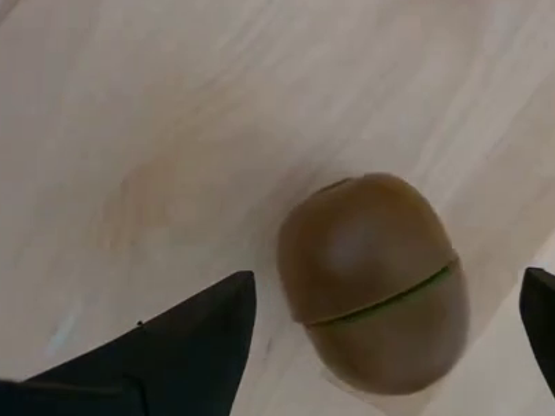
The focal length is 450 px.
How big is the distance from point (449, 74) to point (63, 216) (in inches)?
5.17

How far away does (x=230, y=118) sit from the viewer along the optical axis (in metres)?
0.14

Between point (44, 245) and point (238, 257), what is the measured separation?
0.06m

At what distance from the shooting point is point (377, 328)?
0.367 ft

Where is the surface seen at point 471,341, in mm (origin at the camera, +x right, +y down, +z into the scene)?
(79, 54, 170)

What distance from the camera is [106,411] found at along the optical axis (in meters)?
0.05

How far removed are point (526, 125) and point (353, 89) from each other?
71 mm

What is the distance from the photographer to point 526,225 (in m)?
0.17

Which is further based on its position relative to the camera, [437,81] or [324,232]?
[437,81]

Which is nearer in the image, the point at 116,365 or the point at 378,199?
the point at 116,365

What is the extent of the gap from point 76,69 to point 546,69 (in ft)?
0.52

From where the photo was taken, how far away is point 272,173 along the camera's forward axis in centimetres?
14.5

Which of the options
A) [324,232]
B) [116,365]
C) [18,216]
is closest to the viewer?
[116,365]

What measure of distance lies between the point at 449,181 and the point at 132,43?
112 millimetres

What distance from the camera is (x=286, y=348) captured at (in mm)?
157

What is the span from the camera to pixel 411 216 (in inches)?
4.52

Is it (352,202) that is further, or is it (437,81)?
(437,81)

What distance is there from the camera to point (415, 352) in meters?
0.11

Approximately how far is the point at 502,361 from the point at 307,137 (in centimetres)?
12.5

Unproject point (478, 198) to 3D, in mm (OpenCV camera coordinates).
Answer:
(76, -4, 160)

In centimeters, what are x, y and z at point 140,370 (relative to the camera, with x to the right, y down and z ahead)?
(-1.8, 2.2, 6.3)

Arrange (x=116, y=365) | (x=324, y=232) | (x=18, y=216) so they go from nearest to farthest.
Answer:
(x=116, y=365) < (x=324, y=232) < (x=18, y=216)

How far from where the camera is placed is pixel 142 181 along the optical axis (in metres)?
0.14
